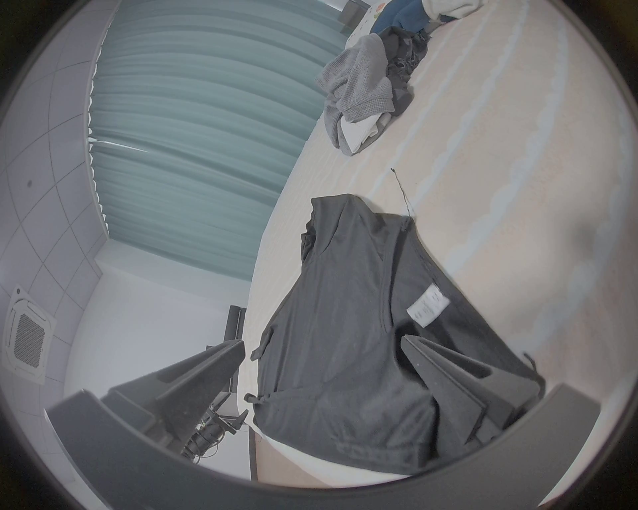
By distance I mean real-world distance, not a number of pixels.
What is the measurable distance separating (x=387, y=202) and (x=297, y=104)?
56.21 inches

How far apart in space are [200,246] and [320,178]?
220.9 cm

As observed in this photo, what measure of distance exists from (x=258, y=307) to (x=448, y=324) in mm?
796

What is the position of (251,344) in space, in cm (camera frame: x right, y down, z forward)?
(-30.6, 40.6, 70.4)

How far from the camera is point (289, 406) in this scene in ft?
0.813

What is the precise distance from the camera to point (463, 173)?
0.115 meters

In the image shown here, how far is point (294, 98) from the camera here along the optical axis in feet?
3.387

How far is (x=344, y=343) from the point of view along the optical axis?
0.630 feet

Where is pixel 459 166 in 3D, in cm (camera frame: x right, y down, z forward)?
(12.9, -8.2, 11.9)

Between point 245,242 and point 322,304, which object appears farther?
point 245,242

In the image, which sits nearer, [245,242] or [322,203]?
[322,203]

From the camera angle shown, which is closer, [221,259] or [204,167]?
[204,167]

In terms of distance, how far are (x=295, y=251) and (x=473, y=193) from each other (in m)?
0.420

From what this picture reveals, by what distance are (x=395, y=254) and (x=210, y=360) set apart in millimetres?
167

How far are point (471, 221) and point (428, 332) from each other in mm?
92

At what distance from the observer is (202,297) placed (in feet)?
7.054

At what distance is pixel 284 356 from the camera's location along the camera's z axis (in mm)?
333

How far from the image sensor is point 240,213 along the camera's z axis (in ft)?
5.723

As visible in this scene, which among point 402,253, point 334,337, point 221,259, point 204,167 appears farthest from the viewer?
point 221,259

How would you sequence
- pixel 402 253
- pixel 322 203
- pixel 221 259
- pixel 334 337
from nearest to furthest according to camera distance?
pixel 402 253
pixel 334 337
pixel 322 203
pixel 221 259

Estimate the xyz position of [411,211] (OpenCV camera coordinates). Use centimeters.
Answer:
(9.8, -4.6, 16.4)

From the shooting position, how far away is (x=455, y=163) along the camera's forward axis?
123 mm

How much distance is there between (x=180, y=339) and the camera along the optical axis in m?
1.767
